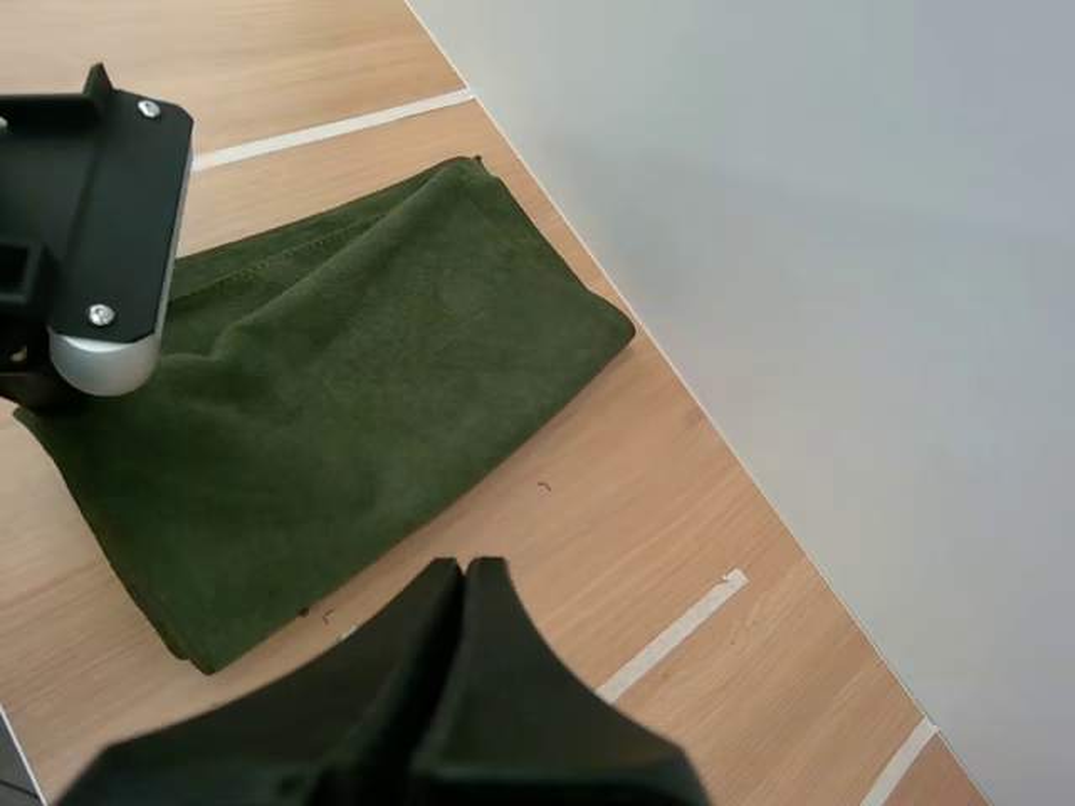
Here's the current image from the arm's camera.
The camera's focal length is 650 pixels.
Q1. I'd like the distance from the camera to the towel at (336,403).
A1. About 396 millimeters.

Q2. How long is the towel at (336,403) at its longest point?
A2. About 355 millimeters.

